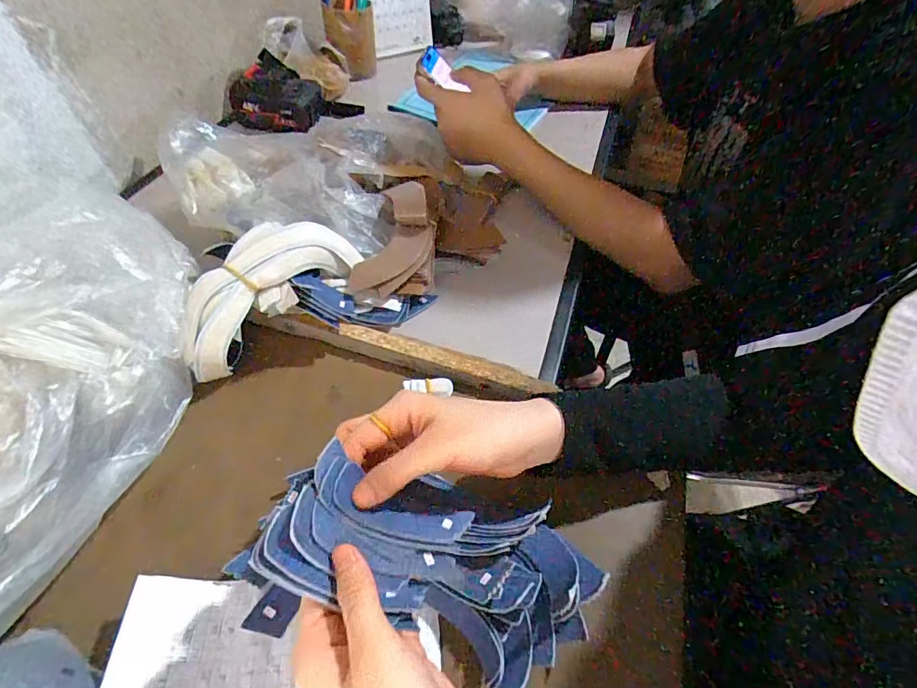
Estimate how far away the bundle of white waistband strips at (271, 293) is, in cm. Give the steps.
Edge pixels: (186, 364), (340, 235)
Actual size ≈ 18.0 cm
Apparent size = √((340 − 186)² + (364 − 235)²) = 201 px
Focal length ≈ 460 px
Depth = focal length × actual size / apparent size = 460 × 18.0 / 201 = 41.2 cm
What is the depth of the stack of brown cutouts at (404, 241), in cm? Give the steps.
Edge pixels: (390, 188), (389, 298)
Actual size ≈ 11.2 cm
Apparent size = √((390 − 389)² + (298 − 188)²) = 110 px
Depth = focal length × actual size / apparent size = 460 × 11.2 / 110 = 46.8 cm
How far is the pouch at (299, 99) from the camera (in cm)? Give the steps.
Edge pixels: (226, 87), (364, 109)
Actual size ≈ 20.3 cm
Apparent size = √((364 − 226)² + (109 − 87)²) = 140 px
Depth = focal length × actual size / apparent size = 460 × 20.3 / 140 = 66.7 cm
